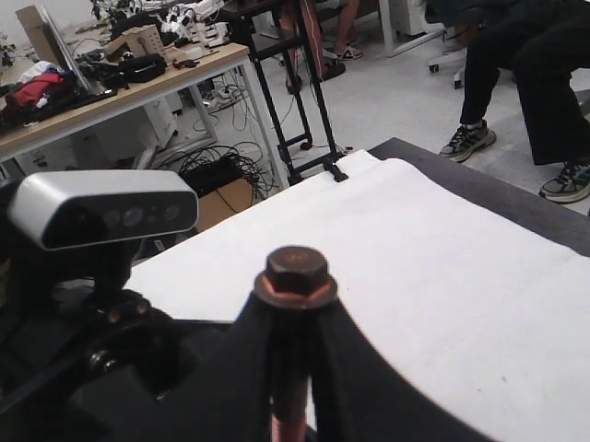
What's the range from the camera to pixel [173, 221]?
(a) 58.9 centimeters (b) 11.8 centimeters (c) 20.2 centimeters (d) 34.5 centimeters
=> c
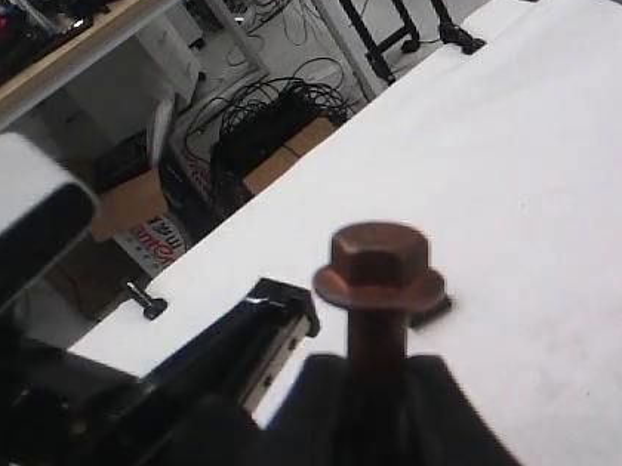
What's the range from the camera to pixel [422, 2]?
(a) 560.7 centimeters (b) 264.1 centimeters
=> b
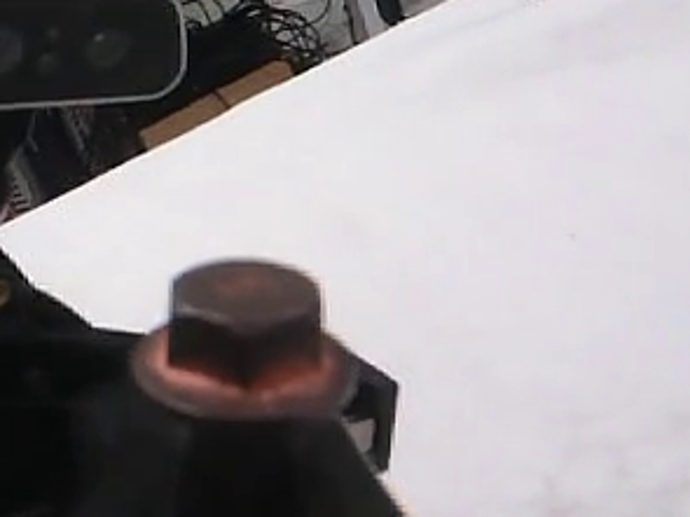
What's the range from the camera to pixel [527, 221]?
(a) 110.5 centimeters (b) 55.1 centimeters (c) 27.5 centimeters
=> b
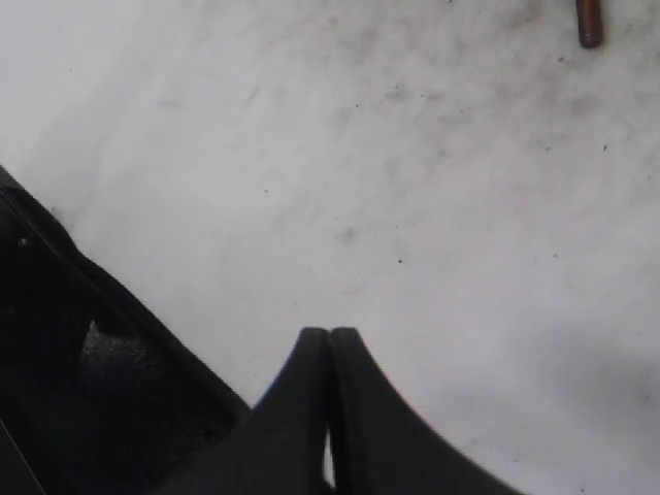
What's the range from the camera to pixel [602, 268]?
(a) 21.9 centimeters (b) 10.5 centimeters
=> a
